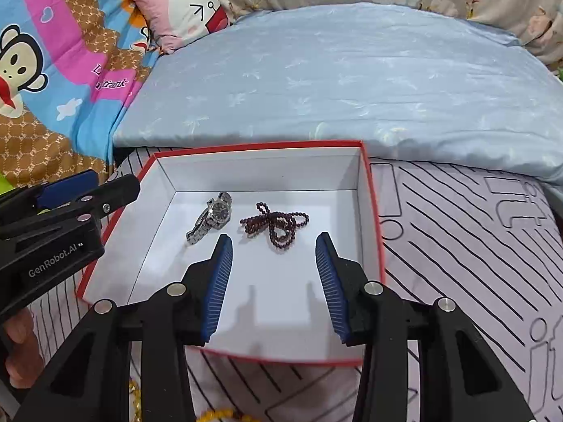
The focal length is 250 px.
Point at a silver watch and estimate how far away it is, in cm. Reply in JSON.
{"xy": [210, 217], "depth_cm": 24.9}
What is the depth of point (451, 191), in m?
0.229
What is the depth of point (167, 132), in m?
0.349
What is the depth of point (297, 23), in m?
0.697
